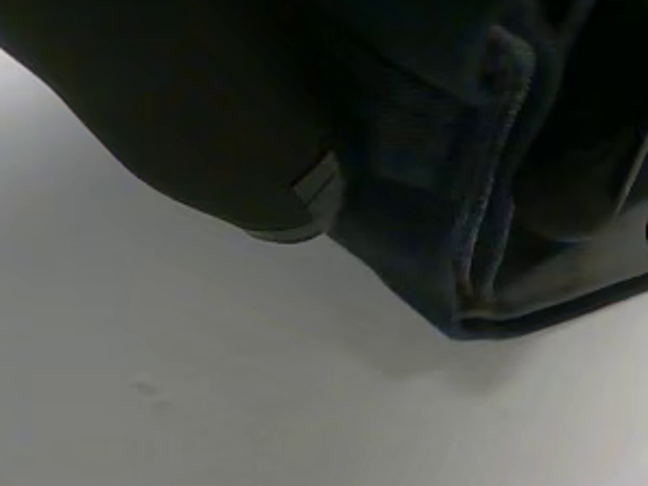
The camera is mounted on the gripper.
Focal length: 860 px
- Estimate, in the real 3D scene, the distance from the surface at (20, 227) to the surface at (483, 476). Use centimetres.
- 9.5 cm
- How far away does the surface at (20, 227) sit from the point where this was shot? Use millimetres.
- 152 mm
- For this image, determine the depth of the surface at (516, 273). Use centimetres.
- 17.0 cm
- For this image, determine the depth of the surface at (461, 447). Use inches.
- 6.4 in
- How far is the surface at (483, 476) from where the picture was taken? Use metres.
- 0.163 m
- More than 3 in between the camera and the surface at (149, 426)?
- Yes
